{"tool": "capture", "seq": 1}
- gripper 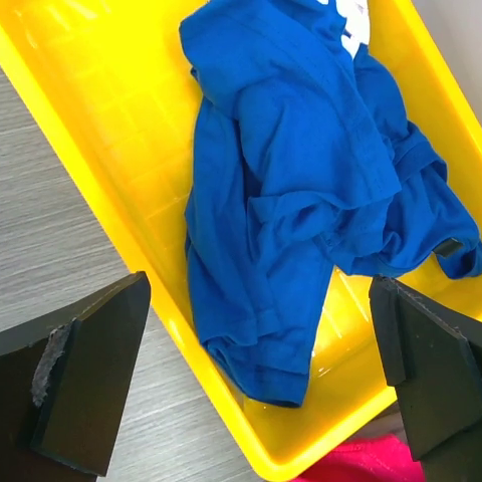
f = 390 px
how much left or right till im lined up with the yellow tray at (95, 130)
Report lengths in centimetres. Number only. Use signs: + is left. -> +12.1
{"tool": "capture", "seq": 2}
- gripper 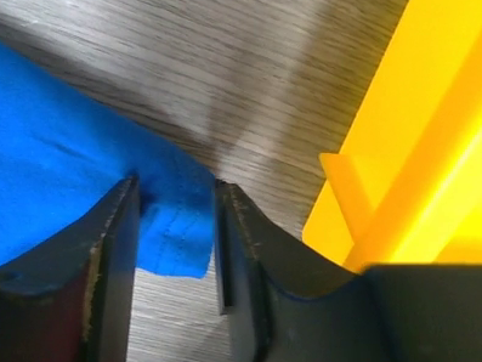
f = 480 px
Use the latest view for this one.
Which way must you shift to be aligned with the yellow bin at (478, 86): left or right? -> right
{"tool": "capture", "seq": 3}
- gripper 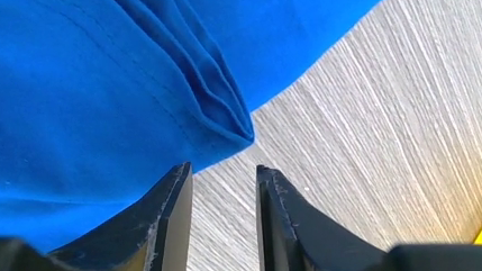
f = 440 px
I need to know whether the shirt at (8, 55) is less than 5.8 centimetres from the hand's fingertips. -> no
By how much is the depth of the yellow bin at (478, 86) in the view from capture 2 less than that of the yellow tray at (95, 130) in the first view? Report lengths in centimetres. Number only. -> 19.4
